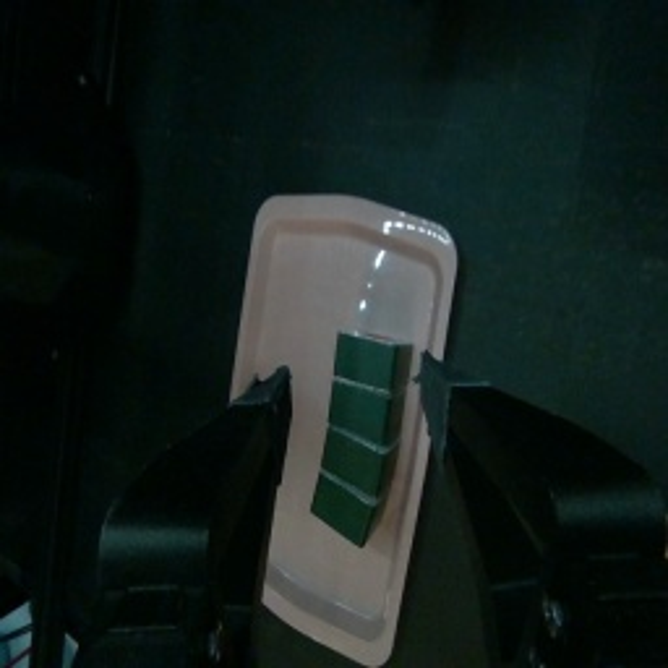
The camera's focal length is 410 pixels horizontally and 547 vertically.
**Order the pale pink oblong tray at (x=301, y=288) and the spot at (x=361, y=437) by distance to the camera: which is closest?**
The spot at (x=361, y=437)

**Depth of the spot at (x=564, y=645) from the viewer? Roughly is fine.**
~7 centimetres

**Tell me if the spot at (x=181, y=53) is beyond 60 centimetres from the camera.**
Nope

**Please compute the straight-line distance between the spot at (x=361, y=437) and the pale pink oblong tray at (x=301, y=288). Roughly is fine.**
~11 centimetres

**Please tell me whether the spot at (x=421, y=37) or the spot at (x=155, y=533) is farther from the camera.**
The spot at (x=421, y=37)

